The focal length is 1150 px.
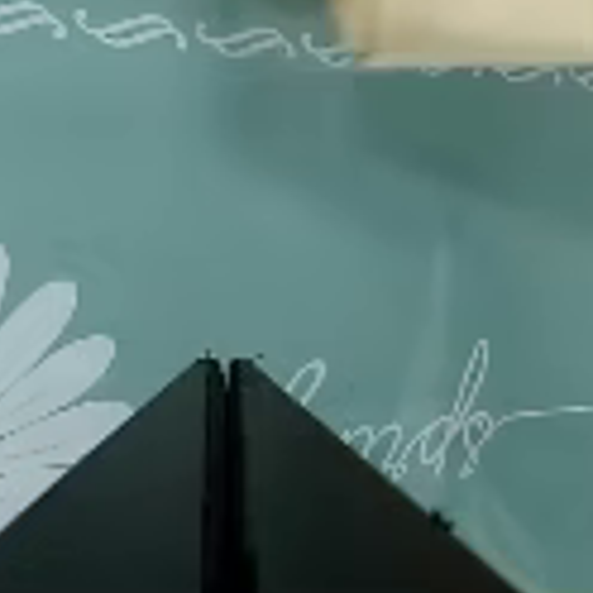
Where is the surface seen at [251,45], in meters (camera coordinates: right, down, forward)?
(-0.013, -0.070, 0.316)

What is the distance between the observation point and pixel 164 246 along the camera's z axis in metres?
0.31

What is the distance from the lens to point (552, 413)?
1.295 ft

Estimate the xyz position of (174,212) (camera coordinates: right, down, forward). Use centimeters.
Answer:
(-3.3, -2.3, 31.0)

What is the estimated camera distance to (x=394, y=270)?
35.2 cm

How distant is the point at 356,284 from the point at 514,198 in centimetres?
6.7

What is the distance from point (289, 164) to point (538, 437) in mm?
135

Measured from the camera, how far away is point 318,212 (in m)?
0.34

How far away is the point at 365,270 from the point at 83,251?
91 millimetres

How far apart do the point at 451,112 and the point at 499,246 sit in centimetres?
4.8

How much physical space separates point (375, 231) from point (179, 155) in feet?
0.23

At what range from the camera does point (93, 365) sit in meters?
0.30

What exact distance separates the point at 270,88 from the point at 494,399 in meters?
0.13

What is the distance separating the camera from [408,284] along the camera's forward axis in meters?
0.36

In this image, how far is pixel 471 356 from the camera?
37.2cm

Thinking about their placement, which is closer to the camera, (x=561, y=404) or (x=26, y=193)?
(x=26, y=193)

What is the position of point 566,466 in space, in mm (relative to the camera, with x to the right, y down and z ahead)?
(92, 58, 401)

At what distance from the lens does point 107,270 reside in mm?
301

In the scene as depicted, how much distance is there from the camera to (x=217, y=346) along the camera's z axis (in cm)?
32.2
